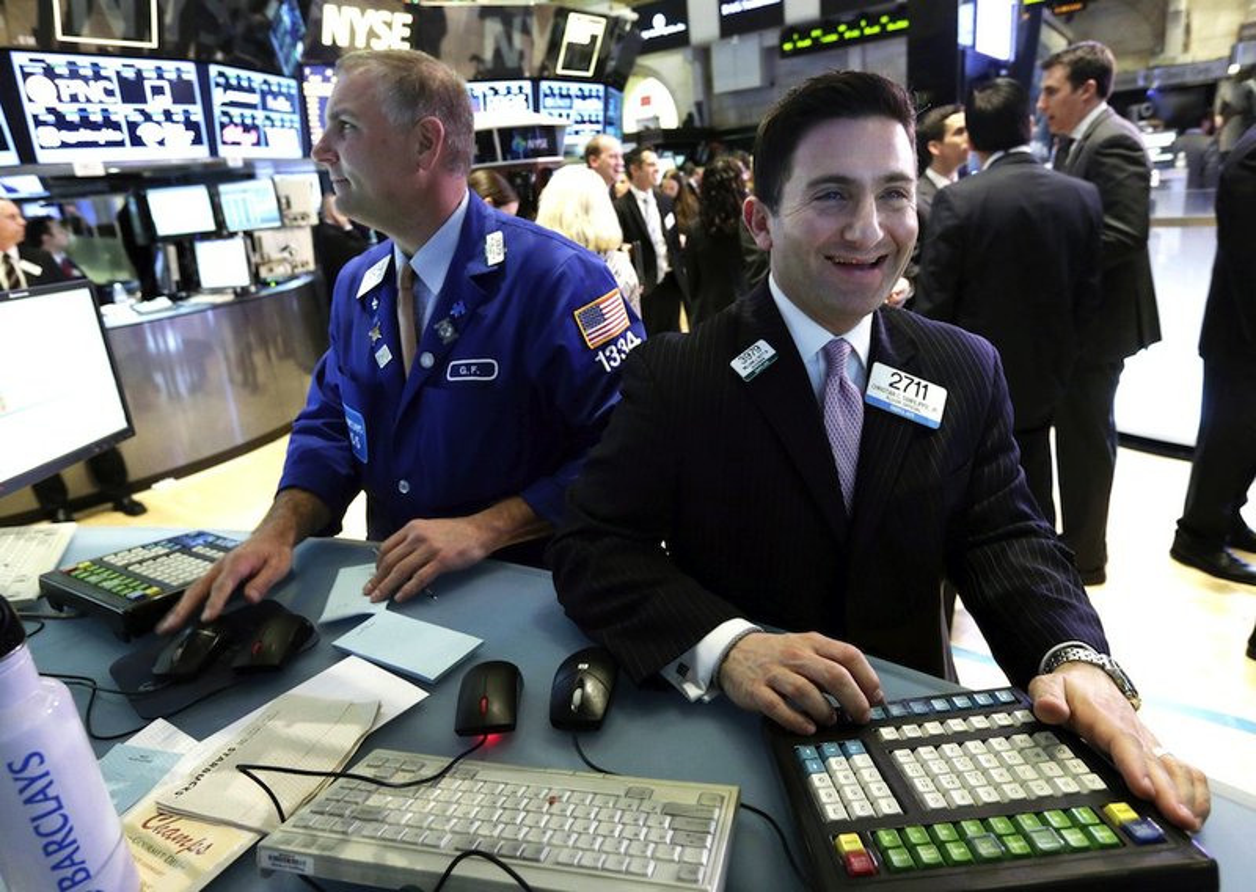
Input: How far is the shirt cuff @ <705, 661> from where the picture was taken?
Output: 97.7 cm
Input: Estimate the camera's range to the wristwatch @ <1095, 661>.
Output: 94.5 cm
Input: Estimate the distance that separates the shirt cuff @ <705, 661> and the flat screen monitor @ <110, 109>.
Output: 427.5 cm
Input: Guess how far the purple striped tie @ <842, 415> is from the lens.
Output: 111.8 cm
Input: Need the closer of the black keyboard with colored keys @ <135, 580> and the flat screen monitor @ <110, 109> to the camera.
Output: the black keyboard with colored keys
